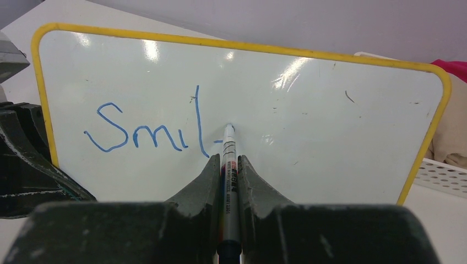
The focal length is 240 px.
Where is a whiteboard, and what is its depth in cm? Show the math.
Pixel: (333, 115)
Edges: (43, 108), (427, 148)
Size in the image = √((427 − 43)² + (148 − 108)²) = 386 px
Real size ≈ 34.5 cm
Depth = focal length × real size / size in the image = 240 × 34.5 / 386 = 21.5 cm
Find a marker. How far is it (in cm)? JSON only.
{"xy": [229, 247], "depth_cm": 8.3}
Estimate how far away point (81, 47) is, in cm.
19.2
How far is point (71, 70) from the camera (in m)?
0.199
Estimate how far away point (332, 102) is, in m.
0.199
